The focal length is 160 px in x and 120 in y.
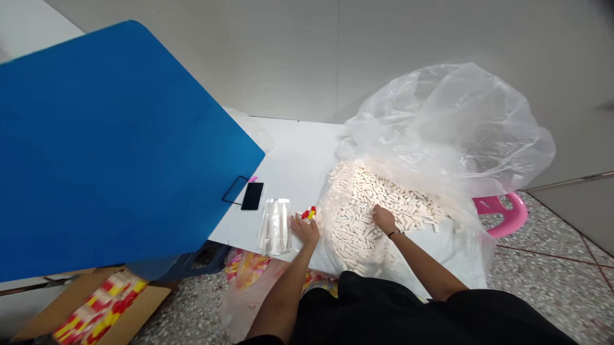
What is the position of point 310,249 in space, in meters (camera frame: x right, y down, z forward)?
(0.011, 0.305, 0.471)

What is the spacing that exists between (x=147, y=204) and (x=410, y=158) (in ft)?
3.400

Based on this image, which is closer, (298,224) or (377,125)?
(298,224)

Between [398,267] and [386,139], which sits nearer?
[398,267]

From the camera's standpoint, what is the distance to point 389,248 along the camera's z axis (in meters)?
0.535

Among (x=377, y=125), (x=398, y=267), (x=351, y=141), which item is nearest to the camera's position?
(x=398, y=267)

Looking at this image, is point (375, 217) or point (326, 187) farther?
point (326, 187)

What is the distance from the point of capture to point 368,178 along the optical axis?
66.8 centimetres

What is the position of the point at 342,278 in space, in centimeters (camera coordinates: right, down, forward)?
(10.2, 39.4, 43.3)

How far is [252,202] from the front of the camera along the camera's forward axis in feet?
2.338

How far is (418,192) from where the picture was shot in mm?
626

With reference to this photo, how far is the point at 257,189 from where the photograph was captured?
0.741 meters

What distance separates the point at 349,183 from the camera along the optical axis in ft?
2.094

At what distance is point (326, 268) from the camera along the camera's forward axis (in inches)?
21.39

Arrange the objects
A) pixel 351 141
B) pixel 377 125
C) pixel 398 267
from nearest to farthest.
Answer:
pixel 398 267 < pixel 377 125 < pixel 351 141

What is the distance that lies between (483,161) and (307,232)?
679 millimetres

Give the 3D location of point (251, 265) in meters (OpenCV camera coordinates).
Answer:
(-0.344, 0.767, 1.012)

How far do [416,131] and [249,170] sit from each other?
0.764m

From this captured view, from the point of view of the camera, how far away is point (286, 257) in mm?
565

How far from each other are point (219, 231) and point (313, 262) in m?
0.414

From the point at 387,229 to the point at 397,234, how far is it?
0.110 feet

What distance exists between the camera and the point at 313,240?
509mm

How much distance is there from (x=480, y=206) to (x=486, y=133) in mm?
648
